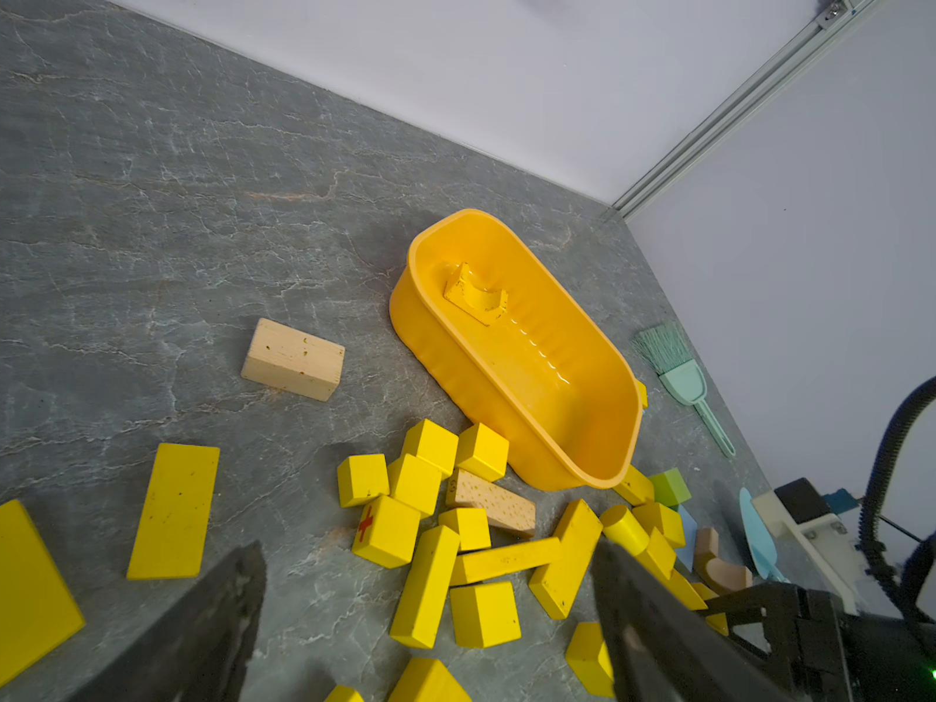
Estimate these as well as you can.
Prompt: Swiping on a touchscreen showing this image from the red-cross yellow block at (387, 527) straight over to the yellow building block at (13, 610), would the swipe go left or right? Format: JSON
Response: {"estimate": "left"}

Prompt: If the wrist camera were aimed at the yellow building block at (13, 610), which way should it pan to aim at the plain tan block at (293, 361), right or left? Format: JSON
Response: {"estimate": "right"}

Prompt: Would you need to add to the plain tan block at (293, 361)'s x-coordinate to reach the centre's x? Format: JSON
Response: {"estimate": "yes"}

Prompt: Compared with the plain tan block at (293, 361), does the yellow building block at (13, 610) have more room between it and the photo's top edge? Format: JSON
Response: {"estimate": "yes"}

